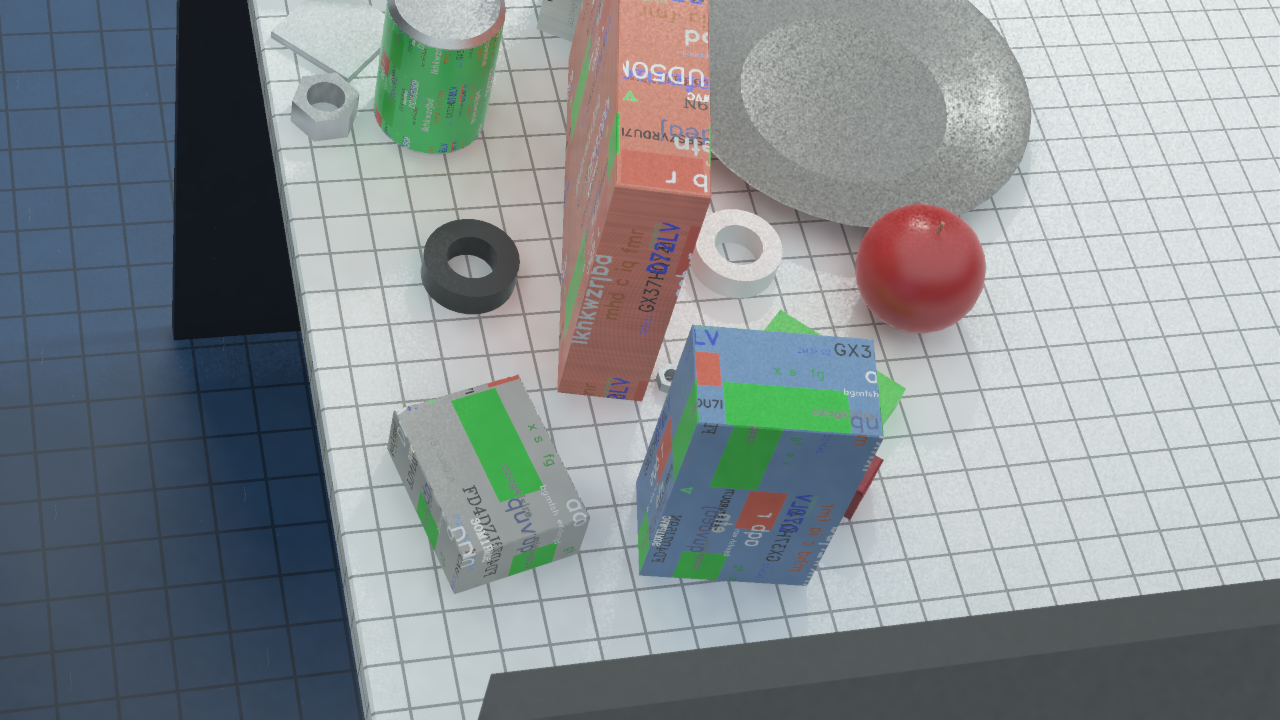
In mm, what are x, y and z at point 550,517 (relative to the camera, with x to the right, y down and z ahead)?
(-51, 89, 1237)

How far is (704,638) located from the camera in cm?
126.2

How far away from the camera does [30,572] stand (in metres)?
2.191

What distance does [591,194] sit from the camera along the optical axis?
1.274m

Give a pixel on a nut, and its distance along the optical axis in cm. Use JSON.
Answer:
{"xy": [324, 93], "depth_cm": 142.5}

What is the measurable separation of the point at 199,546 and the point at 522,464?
106.9 cm

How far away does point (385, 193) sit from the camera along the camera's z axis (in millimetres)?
1400

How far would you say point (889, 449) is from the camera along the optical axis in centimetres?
136.0

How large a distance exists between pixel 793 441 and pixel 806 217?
0.327m

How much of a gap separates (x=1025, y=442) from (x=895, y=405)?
0.090 m

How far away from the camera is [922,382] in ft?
4.574

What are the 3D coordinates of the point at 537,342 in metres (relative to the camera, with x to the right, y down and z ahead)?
(-0.064, -0.011, 1.357)

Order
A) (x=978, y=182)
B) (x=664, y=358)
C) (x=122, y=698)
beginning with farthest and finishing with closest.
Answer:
1. (x=122, y=698)
2. (x=978, y=182)
3. (x=664, y=358)

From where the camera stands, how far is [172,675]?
215.8cm

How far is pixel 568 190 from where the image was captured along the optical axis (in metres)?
1.401

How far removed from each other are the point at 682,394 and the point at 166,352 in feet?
4.245

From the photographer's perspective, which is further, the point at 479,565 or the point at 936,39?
the point at 936,39

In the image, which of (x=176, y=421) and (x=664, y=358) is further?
(x=176, y=421)
